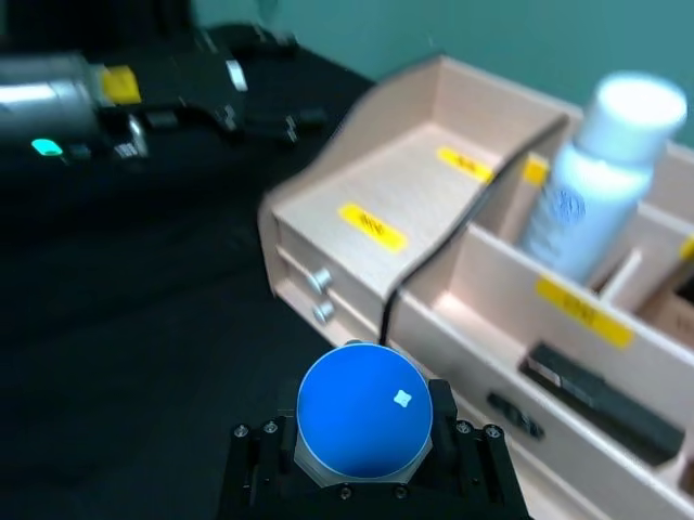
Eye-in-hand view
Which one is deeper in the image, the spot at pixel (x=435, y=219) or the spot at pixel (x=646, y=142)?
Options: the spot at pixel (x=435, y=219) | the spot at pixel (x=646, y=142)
the spot at pixel (x=435, y=219)
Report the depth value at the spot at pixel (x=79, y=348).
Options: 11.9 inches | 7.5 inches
11.9 inches
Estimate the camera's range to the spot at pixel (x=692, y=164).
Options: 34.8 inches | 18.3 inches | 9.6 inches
9.6 inches
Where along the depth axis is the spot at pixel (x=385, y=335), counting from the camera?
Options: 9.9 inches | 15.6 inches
9.9 inches
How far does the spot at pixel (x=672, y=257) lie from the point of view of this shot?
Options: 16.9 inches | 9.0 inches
9.0 inches
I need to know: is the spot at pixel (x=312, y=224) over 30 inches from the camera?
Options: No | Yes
No
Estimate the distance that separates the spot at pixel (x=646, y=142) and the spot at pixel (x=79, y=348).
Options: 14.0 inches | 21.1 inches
14.0 inches
